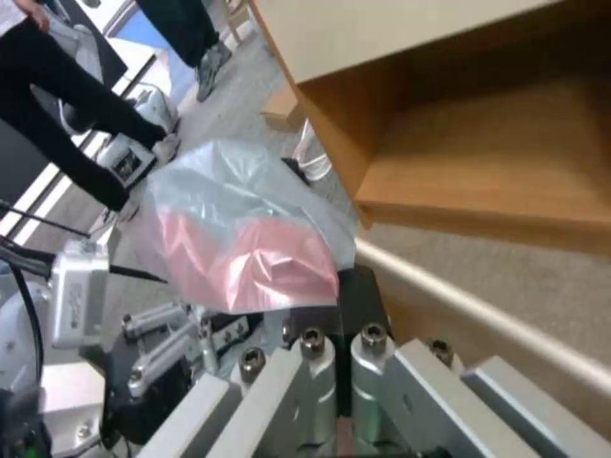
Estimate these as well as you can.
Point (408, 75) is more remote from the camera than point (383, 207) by 14.8 cm.
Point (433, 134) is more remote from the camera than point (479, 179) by 10.3 cm.
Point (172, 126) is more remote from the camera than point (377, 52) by 165.4 cm.
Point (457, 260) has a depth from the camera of 50.3 cm.
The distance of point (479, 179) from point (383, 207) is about 16.0 cm.
